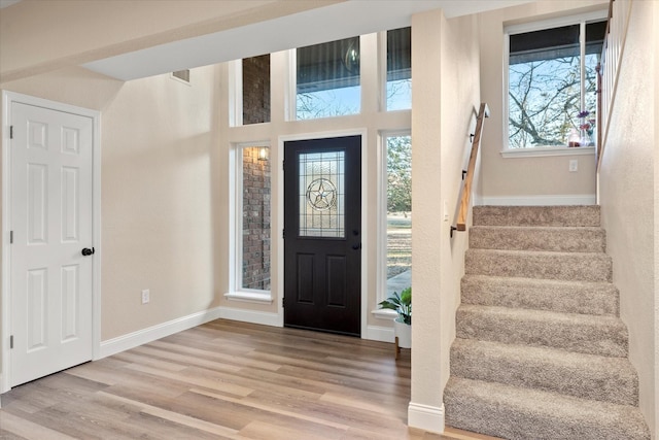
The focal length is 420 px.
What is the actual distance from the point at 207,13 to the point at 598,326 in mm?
2839

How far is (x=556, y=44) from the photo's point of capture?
15.2ft

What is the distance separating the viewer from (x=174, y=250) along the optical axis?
4477 mm

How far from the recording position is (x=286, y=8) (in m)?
1.98

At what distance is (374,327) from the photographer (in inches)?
165

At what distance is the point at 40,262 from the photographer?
10.6 feet

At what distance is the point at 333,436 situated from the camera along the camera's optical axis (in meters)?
2.42

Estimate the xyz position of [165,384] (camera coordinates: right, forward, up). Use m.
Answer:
(-1.23, 3.15, -1.23)

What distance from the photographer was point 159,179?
14.0 ft

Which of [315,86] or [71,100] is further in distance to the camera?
[315,86]

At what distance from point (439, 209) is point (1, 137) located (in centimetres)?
302

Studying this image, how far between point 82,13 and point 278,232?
2.77 meters

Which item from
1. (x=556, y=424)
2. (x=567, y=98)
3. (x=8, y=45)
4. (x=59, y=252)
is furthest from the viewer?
(x=567, y=98)

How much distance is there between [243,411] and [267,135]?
9.87 ft

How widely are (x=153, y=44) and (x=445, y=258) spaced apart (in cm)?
208

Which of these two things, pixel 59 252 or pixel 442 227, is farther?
pixel 59 252

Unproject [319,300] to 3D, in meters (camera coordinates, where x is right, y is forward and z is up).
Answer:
(-0.10, 4.48, -0.85)

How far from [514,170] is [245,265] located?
3312 millimetres

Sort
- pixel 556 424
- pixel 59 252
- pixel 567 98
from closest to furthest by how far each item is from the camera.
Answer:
1. pixel 556 424
2. pixel 59 252
3. pixel 567 98

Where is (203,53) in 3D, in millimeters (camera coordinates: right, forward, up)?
(-964, 3223, 1275)

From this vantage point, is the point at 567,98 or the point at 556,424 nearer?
the point at 556,424

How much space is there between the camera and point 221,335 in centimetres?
437

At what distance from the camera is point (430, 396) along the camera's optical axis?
251cm
